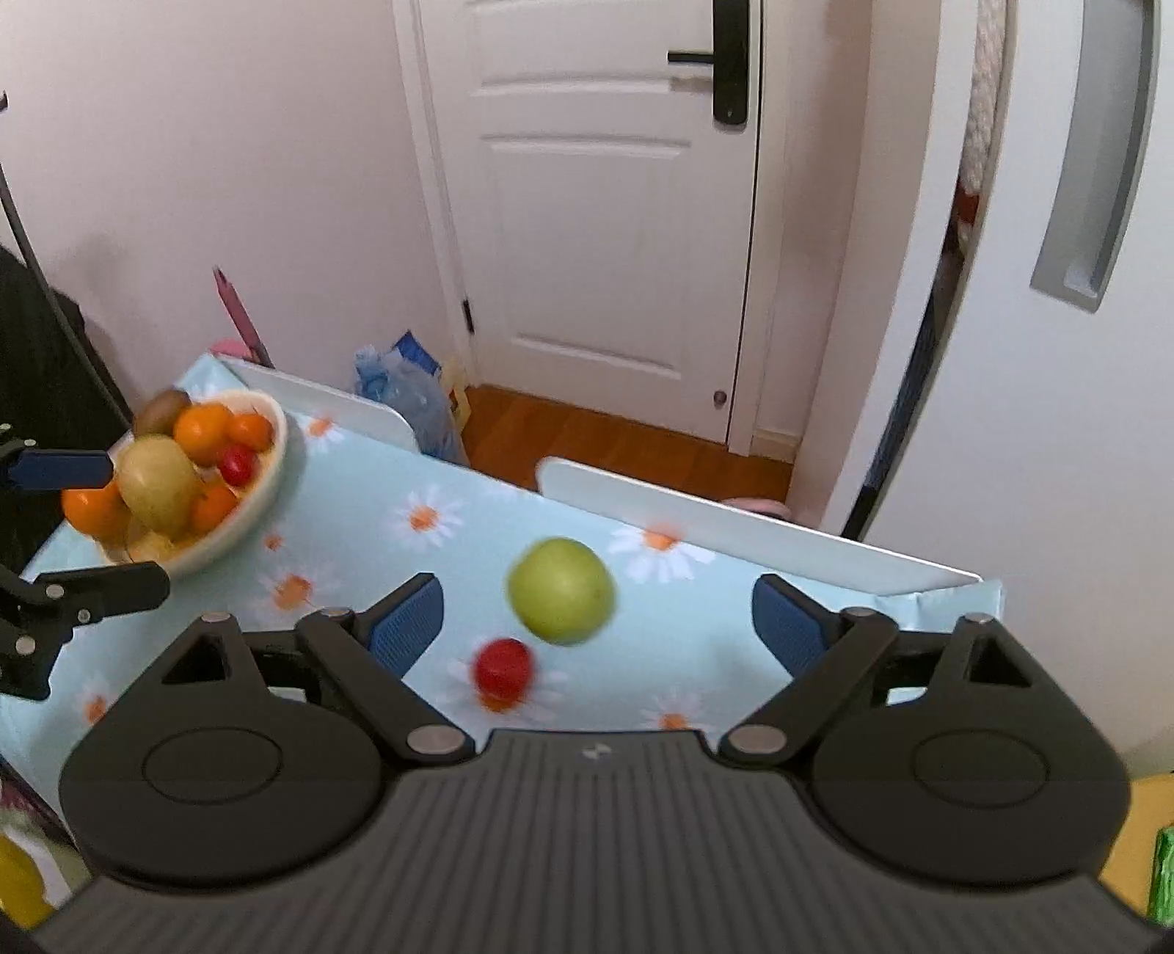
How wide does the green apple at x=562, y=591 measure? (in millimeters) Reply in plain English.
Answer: The physical width of the green apple at x=562, y=591 comes out to 54 millimeters.
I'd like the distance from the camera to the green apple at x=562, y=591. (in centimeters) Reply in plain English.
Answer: In camera coordinates, the green apple at x=562, y=591 has a depth of 25.3 centimeters.
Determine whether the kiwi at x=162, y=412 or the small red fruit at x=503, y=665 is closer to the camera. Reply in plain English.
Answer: Of the kiwi at x=162, y=412 and the small red fruit at x=503, y=665, the lower depth value goes to the small red fruit.
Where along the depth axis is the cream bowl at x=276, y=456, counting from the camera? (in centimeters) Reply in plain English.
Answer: The camera is separated from the cream bowl at x=276, y=456 by 34.7 centimeters.
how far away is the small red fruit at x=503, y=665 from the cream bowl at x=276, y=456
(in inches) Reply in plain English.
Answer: Straight-line distance, the cream bowl at x=276, y=456 to the small red fruit at x=503, y=665: 9.2 inches.
